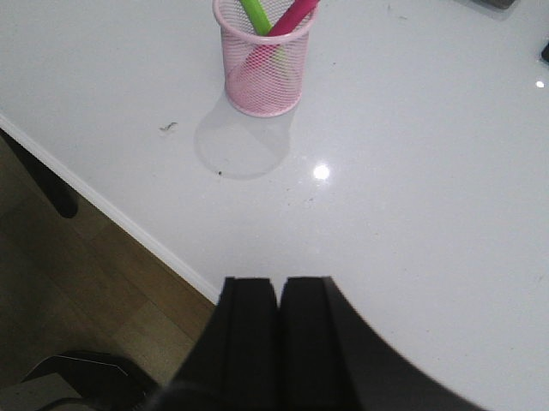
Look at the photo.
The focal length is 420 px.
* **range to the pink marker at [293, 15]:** 0.36 m
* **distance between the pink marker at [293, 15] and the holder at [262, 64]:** 0.05 m
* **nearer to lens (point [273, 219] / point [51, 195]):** point [273, 219]
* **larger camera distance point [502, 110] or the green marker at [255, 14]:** point [502, 110]
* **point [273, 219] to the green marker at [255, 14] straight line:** 0.18 m
